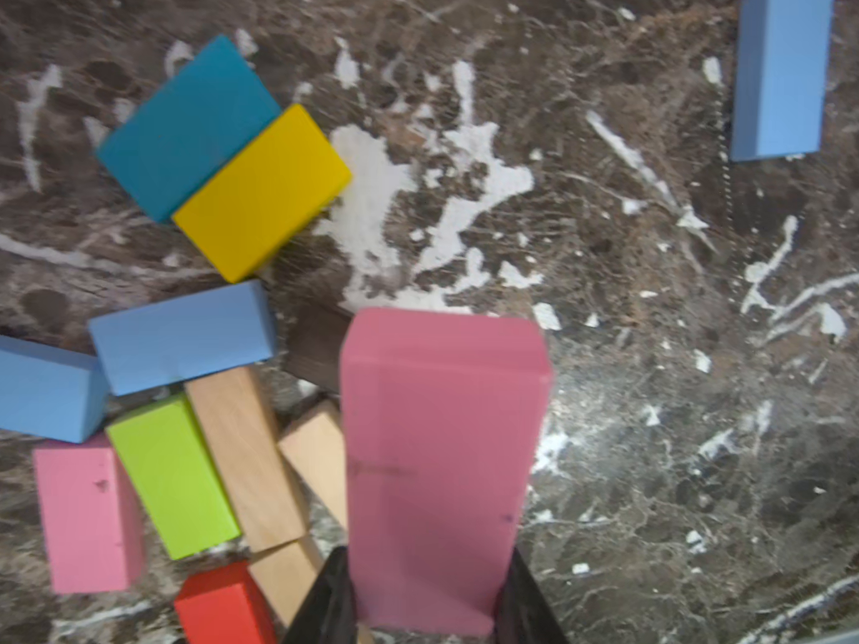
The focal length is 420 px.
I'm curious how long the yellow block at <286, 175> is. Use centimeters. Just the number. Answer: 6.0
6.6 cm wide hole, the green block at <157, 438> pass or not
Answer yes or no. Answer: yes
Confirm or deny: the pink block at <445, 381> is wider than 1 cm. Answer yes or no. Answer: yes
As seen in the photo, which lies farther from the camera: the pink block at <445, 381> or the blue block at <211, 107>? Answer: blue block
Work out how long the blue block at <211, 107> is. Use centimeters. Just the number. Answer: 5.9
